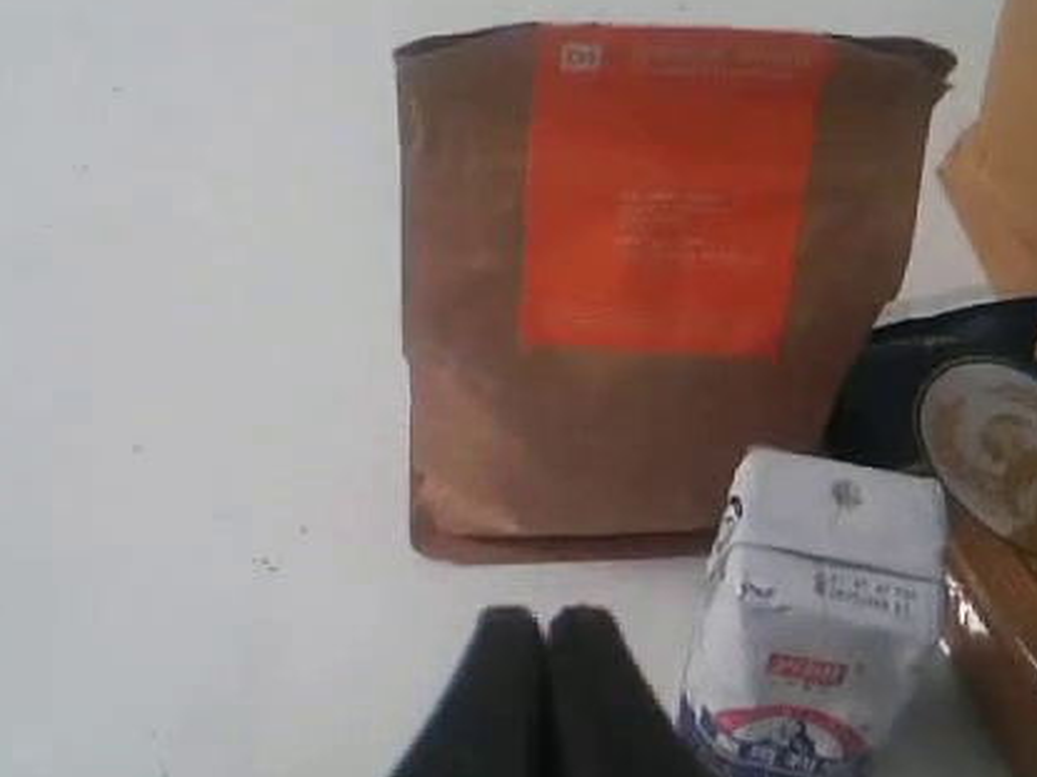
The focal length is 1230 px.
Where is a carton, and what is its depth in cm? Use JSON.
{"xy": [815, 638], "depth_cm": 25.5}
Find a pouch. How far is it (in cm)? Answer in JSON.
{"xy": [658, 278], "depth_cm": 29.7}
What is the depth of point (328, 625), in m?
0.355
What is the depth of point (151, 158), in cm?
50.5
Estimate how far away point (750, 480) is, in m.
0.272
